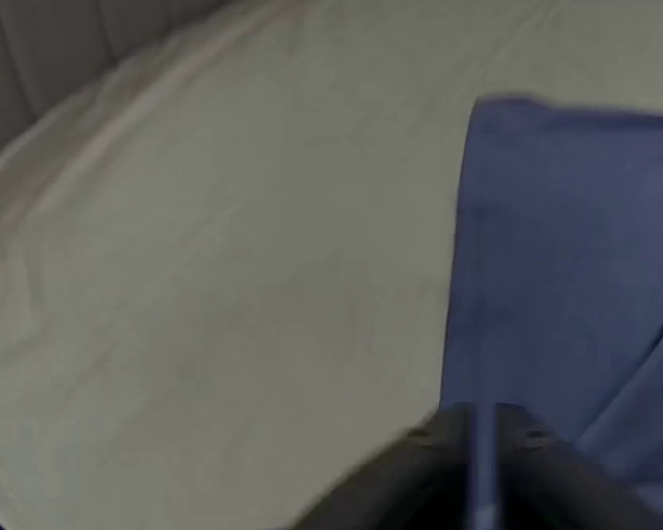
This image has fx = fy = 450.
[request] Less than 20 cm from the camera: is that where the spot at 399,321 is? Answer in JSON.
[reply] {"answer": false}
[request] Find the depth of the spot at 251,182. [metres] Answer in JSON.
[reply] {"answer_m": 0.371}
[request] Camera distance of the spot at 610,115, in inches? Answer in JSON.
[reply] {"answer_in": 13.5}
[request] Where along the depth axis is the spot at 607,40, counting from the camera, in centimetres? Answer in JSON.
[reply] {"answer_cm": 49.0}
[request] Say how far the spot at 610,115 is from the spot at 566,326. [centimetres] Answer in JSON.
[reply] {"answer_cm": 24.4}
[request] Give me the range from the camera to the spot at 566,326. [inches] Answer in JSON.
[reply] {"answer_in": 8.9}
